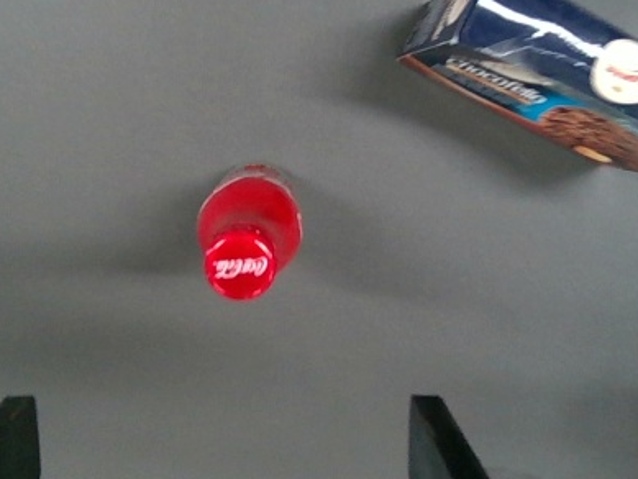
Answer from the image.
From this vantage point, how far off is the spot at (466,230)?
About 0.439 metres.
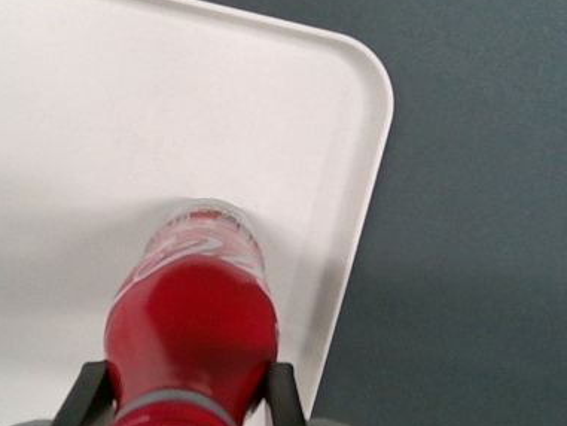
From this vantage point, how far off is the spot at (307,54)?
About 0.283 metres.
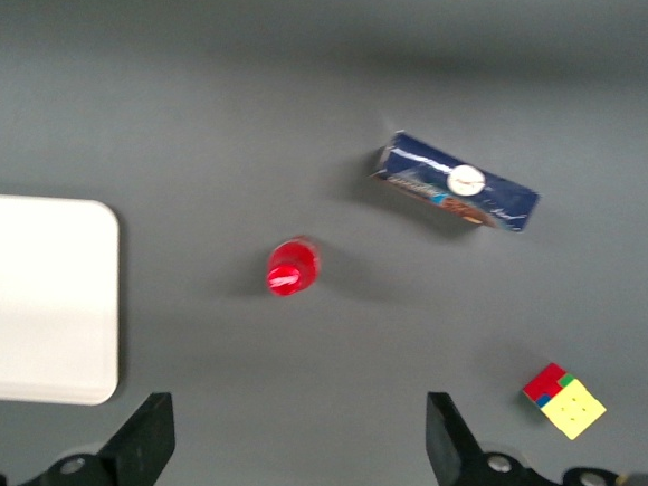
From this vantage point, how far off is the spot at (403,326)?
About 0.562 metres.
